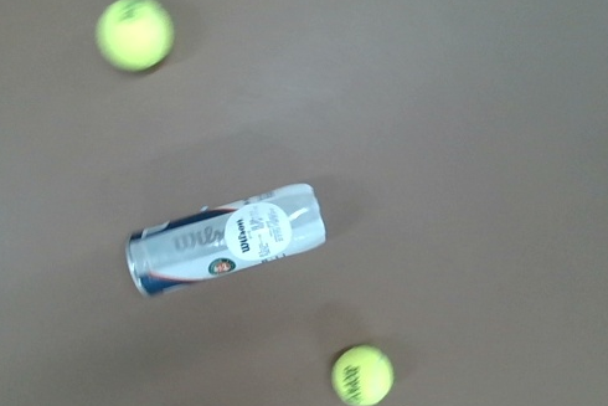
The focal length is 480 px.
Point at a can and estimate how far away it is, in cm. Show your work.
Pixel: (273, 225)
Edges: (128, 267), (319, 210)
Size in pixels = sqrt((319 - 128)^2 + (267 - 210)^2) = 199 px
Actual size: about 21.1 cm
Distance = focal length * actual size / size in pixels = 480 * 21.1 / 199 = 50.9 cm
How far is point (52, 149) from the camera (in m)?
0.552
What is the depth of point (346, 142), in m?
0.558
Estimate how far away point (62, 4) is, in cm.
52.3
